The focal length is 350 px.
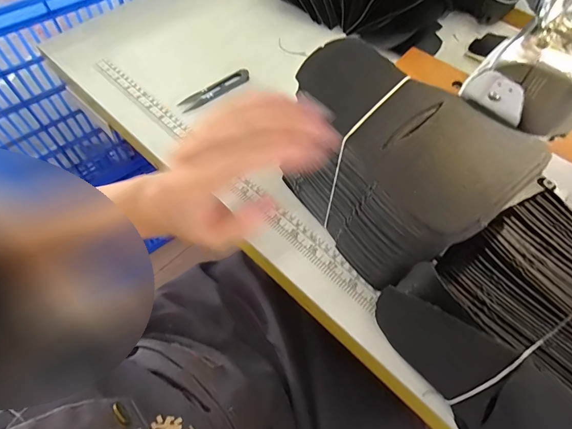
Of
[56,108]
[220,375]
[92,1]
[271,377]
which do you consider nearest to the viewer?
[220,375]

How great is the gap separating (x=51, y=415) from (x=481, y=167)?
298mm

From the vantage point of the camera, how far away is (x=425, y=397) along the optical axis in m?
0.288

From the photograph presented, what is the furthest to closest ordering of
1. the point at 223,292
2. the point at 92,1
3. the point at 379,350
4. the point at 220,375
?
1. the point at 92,1
2. the point at 223,292
3. the point at 220,375
4. the point at 379,350

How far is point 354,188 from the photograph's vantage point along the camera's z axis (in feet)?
0.946

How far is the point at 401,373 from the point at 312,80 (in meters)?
0.254

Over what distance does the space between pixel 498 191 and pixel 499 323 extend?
0.090 meters

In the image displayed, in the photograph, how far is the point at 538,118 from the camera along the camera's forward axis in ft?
0.801

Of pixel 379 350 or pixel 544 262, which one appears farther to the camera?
pixel 379 350

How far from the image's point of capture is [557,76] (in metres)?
0.221

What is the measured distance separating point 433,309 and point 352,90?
0.589 ft

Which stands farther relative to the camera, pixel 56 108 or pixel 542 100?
pixel 56 108

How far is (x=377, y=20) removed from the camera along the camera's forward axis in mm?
471

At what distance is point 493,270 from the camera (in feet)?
0.858

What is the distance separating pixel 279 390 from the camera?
0.413 m

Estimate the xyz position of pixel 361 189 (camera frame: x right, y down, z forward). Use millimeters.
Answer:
(60, -20, 281)

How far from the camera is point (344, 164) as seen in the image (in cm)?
28.1

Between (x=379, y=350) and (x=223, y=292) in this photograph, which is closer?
(x=379, y=350)

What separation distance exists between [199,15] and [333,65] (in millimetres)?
345

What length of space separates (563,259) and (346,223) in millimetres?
160

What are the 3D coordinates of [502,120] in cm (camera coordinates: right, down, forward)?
(15.6, -6.8, 25.7)

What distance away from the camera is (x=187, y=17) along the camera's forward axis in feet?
1.727

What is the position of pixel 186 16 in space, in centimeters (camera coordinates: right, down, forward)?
(-15.0, -29.8, 52.7)
